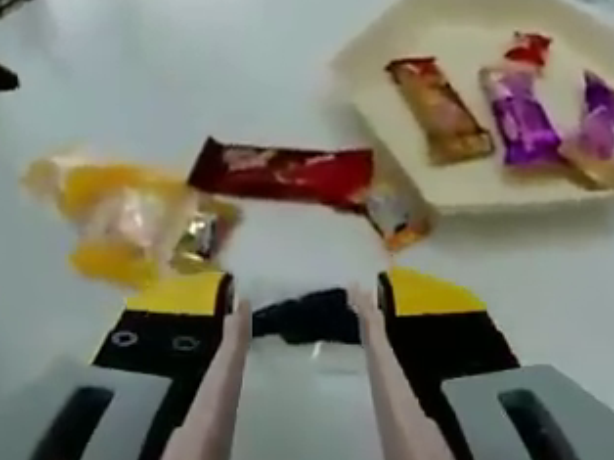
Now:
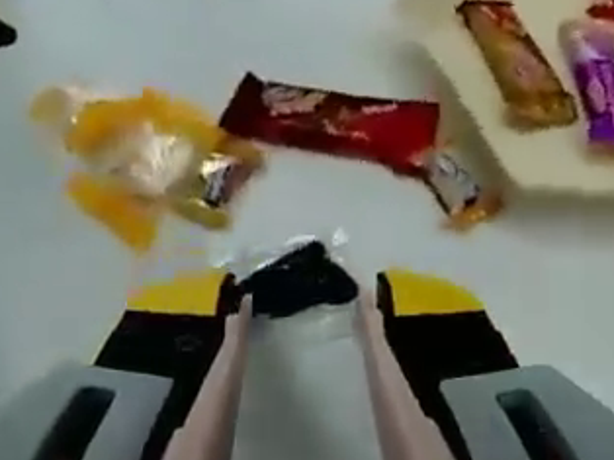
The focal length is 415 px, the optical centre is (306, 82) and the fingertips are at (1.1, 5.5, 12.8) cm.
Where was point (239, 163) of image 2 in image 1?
[219, 218]
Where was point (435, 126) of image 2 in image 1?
[369, 169]
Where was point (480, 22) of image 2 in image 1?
[406, 78]
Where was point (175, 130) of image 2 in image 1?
[150, 191]
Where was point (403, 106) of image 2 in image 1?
[340, 155]
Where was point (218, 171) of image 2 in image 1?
[205, 226]
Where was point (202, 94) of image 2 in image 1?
[171, 160]
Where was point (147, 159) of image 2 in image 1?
[130, 218]
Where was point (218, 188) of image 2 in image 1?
[207, 241]
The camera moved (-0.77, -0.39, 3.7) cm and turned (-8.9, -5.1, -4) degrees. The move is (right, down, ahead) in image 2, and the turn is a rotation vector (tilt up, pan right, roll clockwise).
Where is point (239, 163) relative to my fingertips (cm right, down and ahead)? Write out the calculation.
Same point in image 1: (219, 218)
Lens distortion: too large to triangulate
Estimated depth ≈ 17.5 cm
Right of the camera = (x - centre x) * depth / focal length = (239 - 306) * 17.5 / 415 = -2.8 cm
Down from the camera = (y - centre y) * depth / focal length = (163 - 82) * 17.5 / 415 = 3.4 cm
Offset = (right, down, depth) - fingertips = (-2.8, 3.4, 17.5) - (1.1, 5.5, 12.8) = (-3.9, -2.1, 4.7) cm
Between the fingers? no
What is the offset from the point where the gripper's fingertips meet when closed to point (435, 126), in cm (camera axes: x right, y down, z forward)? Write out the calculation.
Same point in image 1: (369, 169)
Lens distortion: too large to triangulate
Estimated depth ≈ 17.4 cm
Right of the camera ≈ 5.6 cm
Down from the camera ≈ 1.9 cm
Offset = (right, down, depth) - fingertips = (5.6, 1.9, 17.4) - (1.1, 5.5, 12.8) = (4.5, -3.6, 4.6) cm
Between the fingers? no
